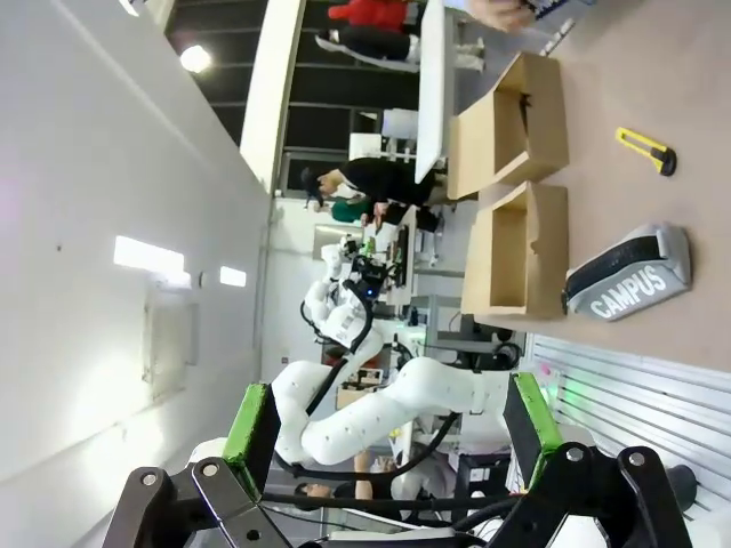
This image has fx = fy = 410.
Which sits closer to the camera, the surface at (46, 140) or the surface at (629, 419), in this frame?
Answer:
the surface at (629, 419)
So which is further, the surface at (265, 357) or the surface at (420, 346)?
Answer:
the surface at (265, 357)
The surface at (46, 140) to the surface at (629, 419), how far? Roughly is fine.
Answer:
2.3 m
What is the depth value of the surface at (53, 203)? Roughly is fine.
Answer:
1.6 m
